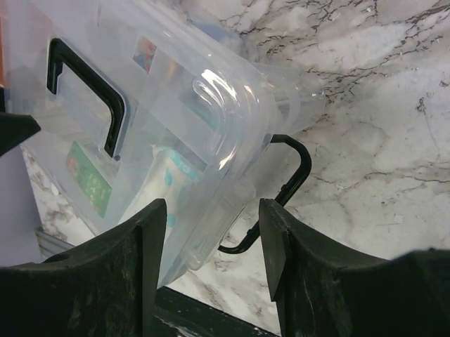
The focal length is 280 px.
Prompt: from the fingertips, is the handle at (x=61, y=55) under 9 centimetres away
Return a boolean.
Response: False

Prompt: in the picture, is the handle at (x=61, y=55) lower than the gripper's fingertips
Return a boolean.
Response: False

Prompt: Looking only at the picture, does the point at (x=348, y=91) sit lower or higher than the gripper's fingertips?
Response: Higher

